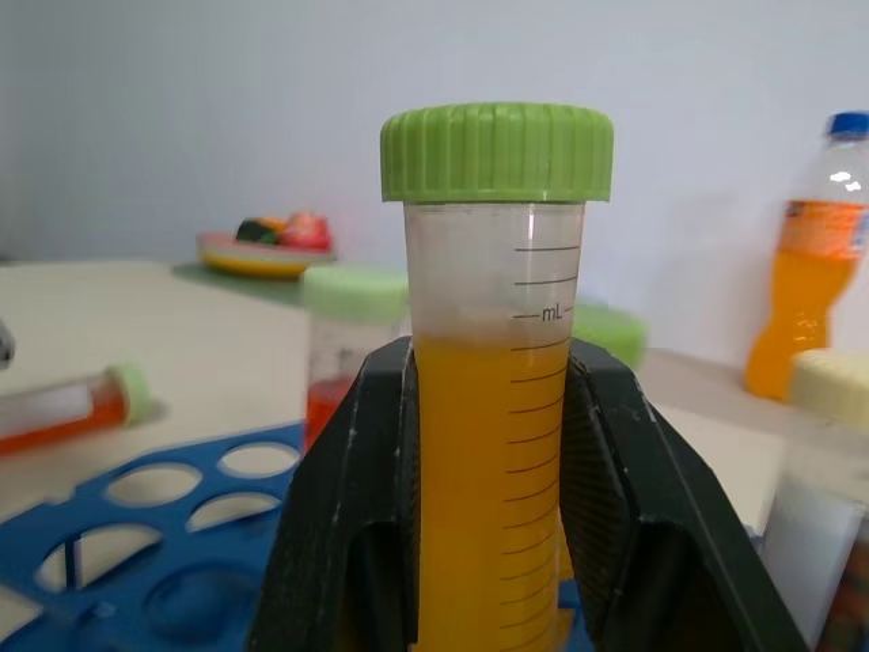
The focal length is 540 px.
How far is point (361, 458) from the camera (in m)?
0.06
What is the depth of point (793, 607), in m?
0.13
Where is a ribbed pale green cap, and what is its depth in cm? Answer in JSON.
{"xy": [530, 152], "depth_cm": 6.6}
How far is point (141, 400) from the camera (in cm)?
29.5
